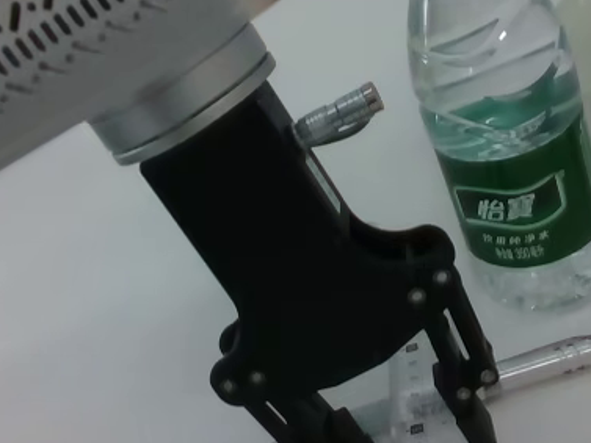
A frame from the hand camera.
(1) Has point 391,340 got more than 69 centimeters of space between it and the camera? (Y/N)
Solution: N
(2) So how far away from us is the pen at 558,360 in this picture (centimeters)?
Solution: 35.8 centimeters
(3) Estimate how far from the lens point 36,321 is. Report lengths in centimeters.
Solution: 52.8 centimeters
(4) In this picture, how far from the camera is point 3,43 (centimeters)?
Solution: 19.9 centimeters
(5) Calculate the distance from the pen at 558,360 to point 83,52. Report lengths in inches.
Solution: 9.1 inches
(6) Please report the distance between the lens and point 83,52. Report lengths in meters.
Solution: 0.201 meters
